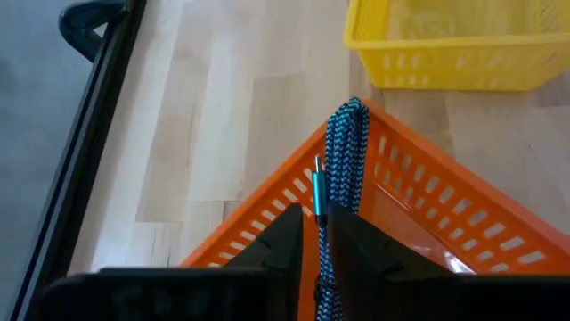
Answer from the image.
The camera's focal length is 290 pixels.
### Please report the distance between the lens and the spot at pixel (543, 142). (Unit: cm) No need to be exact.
roughly 13 centimetres

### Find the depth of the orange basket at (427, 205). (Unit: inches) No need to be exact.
roughly 5 inches

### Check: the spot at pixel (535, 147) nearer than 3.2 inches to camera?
no

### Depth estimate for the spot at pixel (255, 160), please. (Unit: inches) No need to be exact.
roughly 7 inches

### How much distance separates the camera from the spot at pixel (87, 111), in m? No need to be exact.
roughly 0.24 metres

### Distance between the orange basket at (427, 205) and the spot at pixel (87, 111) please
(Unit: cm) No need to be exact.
roughly 26 centimetres

